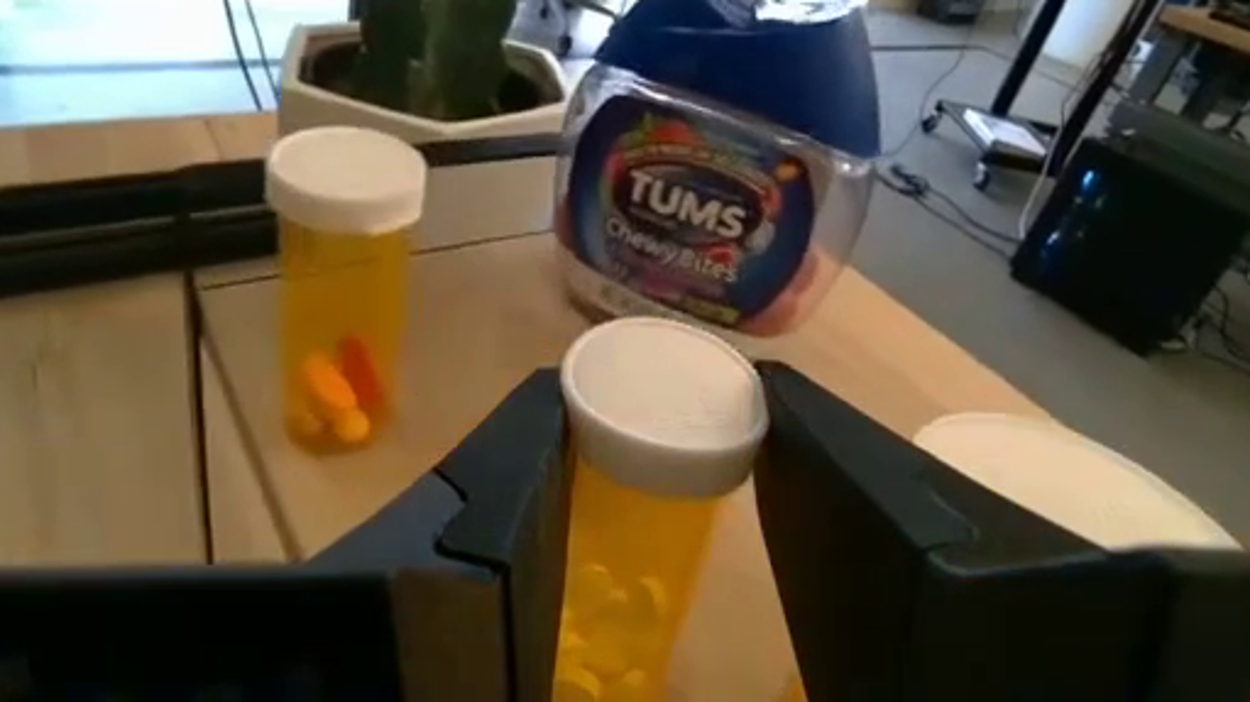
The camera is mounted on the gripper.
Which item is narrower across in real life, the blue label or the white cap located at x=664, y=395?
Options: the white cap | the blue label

the white cap

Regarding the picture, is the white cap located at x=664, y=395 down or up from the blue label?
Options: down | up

down

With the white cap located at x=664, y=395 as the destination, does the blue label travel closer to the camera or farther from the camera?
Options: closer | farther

closer

